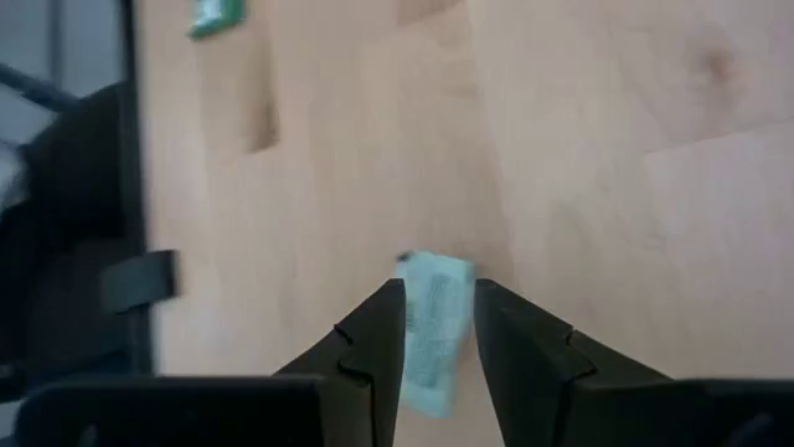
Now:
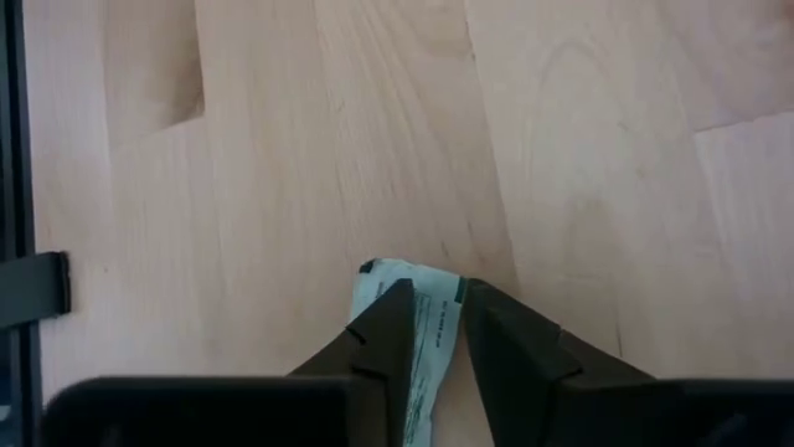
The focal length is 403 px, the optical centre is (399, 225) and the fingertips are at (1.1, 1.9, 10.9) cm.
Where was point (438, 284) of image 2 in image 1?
[454, 269]
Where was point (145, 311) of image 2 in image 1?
[233, 294]
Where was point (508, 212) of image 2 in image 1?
[506, 215]
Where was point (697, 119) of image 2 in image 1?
[646, 144]
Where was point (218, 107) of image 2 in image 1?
[290, 139]
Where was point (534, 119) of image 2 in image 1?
[525, 145]
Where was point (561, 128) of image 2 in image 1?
[545, 151]
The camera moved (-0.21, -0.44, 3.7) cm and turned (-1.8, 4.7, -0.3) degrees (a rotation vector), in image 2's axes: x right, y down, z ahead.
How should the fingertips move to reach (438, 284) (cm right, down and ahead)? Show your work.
Match in image 1: (454, 269)
Lens distortion: small
Without the rotation = (454, 269) rotated by (1.8, -4.7, 0.3) degrees = (420, 256)
Parallax in y = 256 - 284 = -28 px
Pixels from centre = 256 - 225 = 31 px
Depth = (focal length * move down - pixels from centre * move ahead) / parallax = (403 * (-0.44) - 31 * 3.7) / (-28) = (-177.32 - 114.7) / (-28) = -292.02 / (-28) = 10.4 cm
Right of the camera = (x - centre x) * depth / focal length = (438 - 399) * 10.4 / 403 = 1.0 cm
Down from the camera = (y - centre y) * depth / focal length = (284 - 225) * 10.4 / 403 = 1.5 cm
Offset = (right, down, depth) - fingertips = (1.0, 1.5, 10.4) - (1.1, 1.9, 10.9) = (-0.1, -0.4, -0.5) cm
Between the fingers? yes
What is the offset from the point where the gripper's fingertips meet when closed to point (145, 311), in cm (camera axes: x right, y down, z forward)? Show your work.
Match in image 1: (233, 294)
Lens distortion: small
Without the rotation = (233, 294) rotated by (1.8, -4.7, 0.3) degrees = (193, 282)
Parallax in x = 193 - 145 = 48 px
Pixels from centre = 193 - 399 = -206 px
Depth = (focal length * move right - pixels from centre * move ahead) / parallax = (403 * (-0.21) - (-206) * 3.7) / 48 = (-84.63 - (-762.2)) / 48 = 677.57 / 48 = 14.1 cm
Right of the camera = (x - centre x) * depth / focal length = (145 - 399) * 14.1 / 403 = -8.9 cm
Down from the camera = (y - centre y) * depth / focal length = (311 - 225) * 14.1 / 403 = 3.0 cm
Offset = (right, down, depth) - fingertips = (-8.9, 3.0, 14.1) - (1.1, 1.9, 10.9) = (-10.0, 1.1, 3.2) cm
Between the fingers? no
